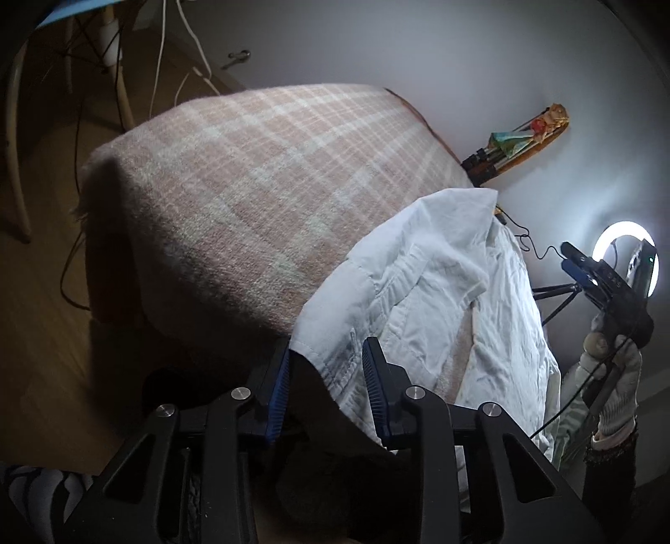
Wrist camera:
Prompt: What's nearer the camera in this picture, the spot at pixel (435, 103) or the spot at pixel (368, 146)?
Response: The spot at pixel (368, 146).

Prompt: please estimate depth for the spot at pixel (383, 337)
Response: 146 millimeters.

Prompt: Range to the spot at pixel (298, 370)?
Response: 106 millimeters.

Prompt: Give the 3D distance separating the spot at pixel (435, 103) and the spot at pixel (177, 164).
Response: 618 millimeters.

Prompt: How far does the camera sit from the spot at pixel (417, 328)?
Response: 163 millimeters.

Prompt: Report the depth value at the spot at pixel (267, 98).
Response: 179 millimeters.

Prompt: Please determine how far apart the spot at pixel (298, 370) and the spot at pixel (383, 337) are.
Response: 60 millimeters.

